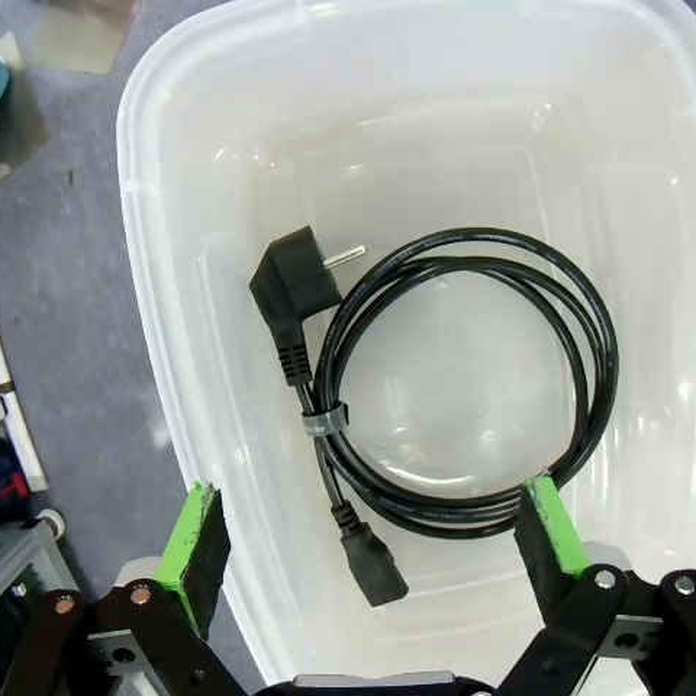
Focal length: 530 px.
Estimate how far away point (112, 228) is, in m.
1.095
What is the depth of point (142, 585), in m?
0.094
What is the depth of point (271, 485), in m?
0.252
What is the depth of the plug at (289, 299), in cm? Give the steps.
True span ≈ 3.3 cm
Edge pixels: (249, 283), (318, 312)
Span in pixels = √((318 - 249)² + (312 - 283)²) = 75 px
Depth = focal length × true span / span in pixels = 530 × 3.3 / 75 = 23.3 cm
